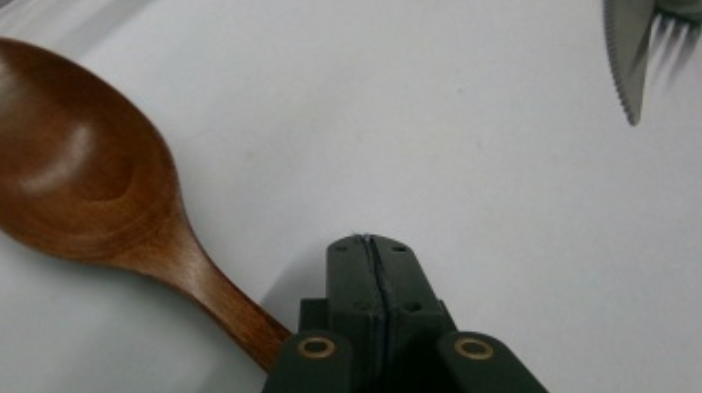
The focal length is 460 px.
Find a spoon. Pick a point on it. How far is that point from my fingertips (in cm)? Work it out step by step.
Where the fingertips would meet: pixel (364, 275), depth ≈ 11.4 cm
Spoon: pixel (51, 151), depth ≈ 10.3 cm
Ahead = object depth - fingertip depth = 10.3 - 11.4 = -1.1 cm
Right of the fingertips ≈ -7.1 cm
Down from the fingertips ≈ -2.9 cm
Total distance = sqrt(ahead^2 + right^2 + down^2) = sqrt((-1.1)^2 + (-7.1)^2 + (-2.9)^2) = 7.7 cm
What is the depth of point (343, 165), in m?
0.135
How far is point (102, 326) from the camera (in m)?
0.106
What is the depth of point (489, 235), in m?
0.132
